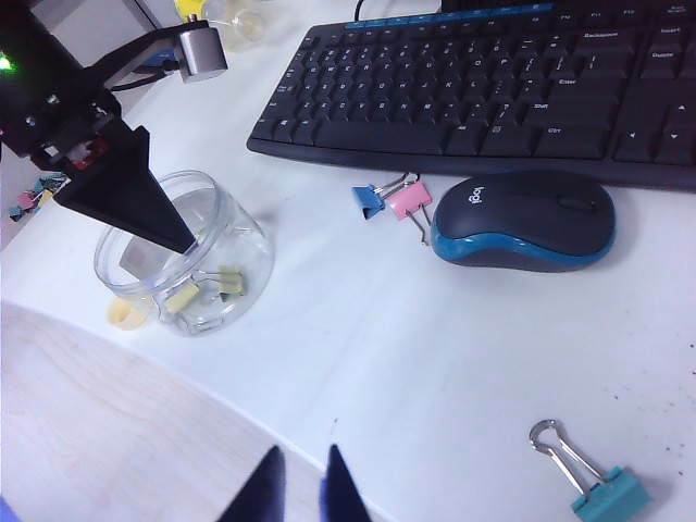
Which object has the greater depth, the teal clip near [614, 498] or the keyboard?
keyboard
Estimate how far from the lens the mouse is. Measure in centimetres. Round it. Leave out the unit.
26
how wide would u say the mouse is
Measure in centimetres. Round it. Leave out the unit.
5
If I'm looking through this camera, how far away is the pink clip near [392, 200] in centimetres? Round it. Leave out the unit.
34
